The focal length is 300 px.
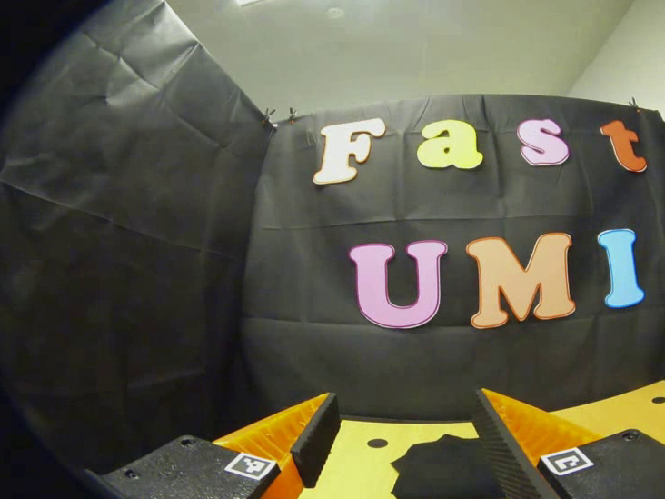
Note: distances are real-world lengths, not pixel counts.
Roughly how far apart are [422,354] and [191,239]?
29.34 inches

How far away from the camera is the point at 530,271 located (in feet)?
2.205

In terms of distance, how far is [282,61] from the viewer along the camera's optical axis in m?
1.935

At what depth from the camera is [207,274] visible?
80.1cm

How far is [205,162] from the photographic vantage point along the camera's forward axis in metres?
0.786

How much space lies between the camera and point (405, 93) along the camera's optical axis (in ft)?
7.210

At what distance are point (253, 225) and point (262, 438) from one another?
1.048 metres

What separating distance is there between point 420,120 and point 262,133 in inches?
26.09

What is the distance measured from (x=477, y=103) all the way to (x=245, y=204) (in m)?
1.007

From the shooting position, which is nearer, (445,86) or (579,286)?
(579,286)

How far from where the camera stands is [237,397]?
816mm

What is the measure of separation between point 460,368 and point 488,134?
35.70 inches

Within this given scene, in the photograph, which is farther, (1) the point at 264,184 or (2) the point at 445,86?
(2) the point at 445,86

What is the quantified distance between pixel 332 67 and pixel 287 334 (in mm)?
2316

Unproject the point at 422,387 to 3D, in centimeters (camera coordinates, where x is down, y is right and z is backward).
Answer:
(45.9, 24.1, -71.7)

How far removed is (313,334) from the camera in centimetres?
87.2

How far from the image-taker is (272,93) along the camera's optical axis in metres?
2.332

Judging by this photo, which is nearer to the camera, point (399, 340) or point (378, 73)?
point (399, 340)

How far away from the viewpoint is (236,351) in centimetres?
89.2

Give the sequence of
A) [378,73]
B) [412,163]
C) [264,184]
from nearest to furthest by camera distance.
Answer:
[412,163] → [264,184] → [378,73]

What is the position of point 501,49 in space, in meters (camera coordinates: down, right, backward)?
(-1.828, 1.157, -1.429)

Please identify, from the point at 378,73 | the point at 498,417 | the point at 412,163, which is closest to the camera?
the point at 498,417

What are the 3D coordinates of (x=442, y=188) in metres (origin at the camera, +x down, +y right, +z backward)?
(-0.227, 0.348, -0.856)
